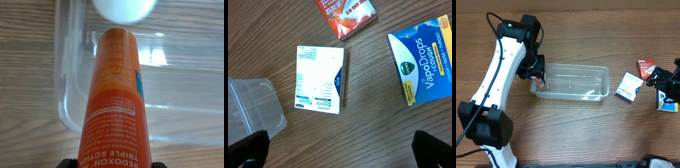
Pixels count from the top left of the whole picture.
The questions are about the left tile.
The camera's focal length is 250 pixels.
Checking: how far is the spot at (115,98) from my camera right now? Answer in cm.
It's roughly 10.2 centimetres from the lens.
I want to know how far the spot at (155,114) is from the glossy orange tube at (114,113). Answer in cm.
Approximately 19.8 centimetres.
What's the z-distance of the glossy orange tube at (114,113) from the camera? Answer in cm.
Somewhere near 9.5 centimetres.
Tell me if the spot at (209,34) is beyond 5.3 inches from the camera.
Yep
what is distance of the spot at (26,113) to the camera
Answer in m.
The spot at (26,113) sits about 0.279 metres away.
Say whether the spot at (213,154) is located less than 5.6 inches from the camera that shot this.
Nope
